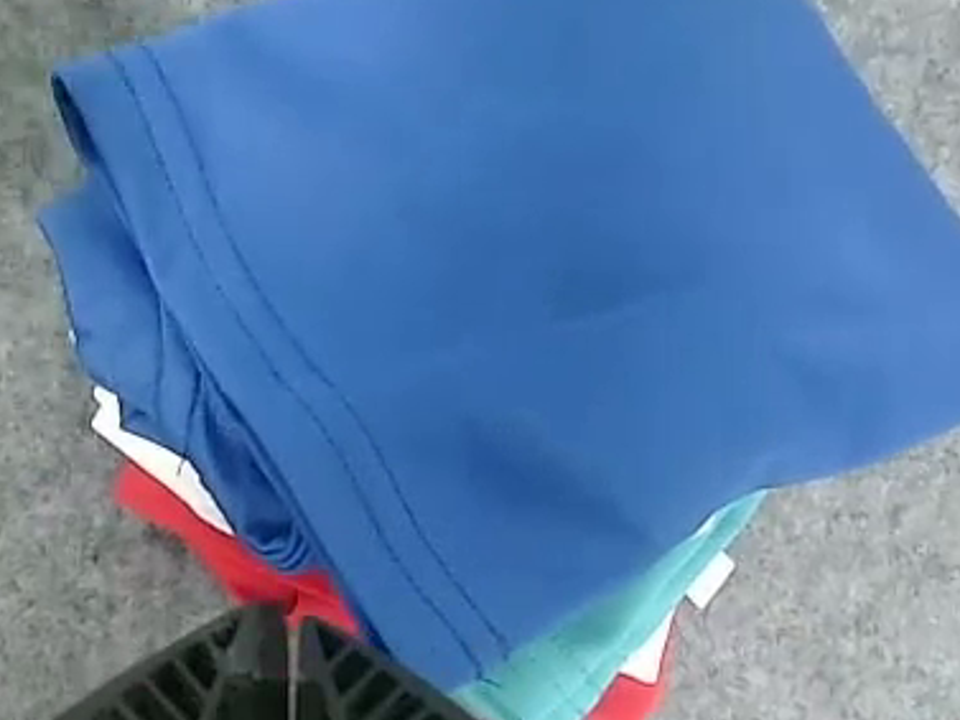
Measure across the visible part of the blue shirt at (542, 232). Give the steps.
Real size: about 16.8 cm
Endpoints: (152, 433), (854, 73)
Size in pixels = sqrt((854 - 152)^2 + (433 - 73)^2) = 789 px
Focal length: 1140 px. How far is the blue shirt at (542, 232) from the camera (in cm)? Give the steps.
Distance from the camera = focal length * real size / size in pixels = 1140 * 16.8 / 789 = 24.3 cm
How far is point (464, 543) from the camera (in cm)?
20.9
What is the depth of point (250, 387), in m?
0.21
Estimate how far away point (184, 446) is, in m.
0.23
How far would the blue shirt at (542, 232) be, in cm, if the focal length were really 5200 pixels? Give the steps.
Distance from the camera = focal length * real size / size in pixels = 5200 * 16.8 / 789 = 110.7 cm
